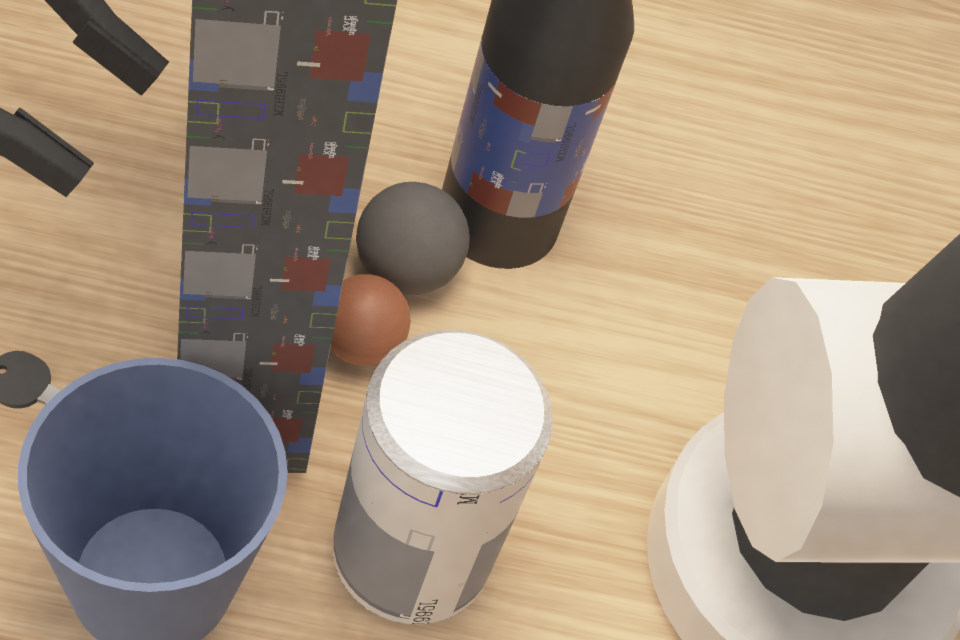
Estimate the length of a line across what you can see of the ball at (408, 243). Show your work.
True size ≈ 4.6 cm
Endpoints: (388, 279), (441, 190)
Size in pixels = √((441 − 388)² + (279 − 190)²) = 104 px
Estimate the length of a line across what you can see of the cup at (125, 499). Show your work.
True size ≈ 8.8 cm
Endpoints: (20, 499), (283, 499)
Size in pixels = 283 − 20 = 263 px
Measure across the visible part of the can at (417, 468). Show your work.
True size ≈ 6.4 cm
Endpoints: (355, 441), (516, 513)
Size in pixels = √((516 − 355)² + (513 − 441)²) = 176 px
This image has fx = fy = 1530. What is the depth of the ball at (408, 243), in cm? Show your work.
Distance from the camera = focal length × true size ÷ size in pixels = 1530 × 4.6 ÷ 104 = 67.7 cm
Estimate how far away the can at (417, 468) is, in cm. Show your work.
Distance from the camera = focal length × true size ÷ size in pixels = 1530 × 6.4 ÷ 176 = 55.6 cm
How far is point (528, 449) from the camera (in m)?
0.524
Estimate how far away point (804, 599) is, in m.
0.600
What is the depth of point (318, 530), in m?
0.627
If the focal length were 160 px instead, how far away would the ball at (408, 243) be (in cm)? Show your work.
Distance from the camera = focal length × true size ÷ size in pixels = 160 × 4.6 ÷ 104 = 7.1 cm
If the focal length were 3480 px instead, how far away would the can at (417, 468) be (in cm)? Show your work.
Distance from the camera = focal length × true size ÷ size in pixels = 3480 × 6.4 ÷ 176 = 126.5 cm
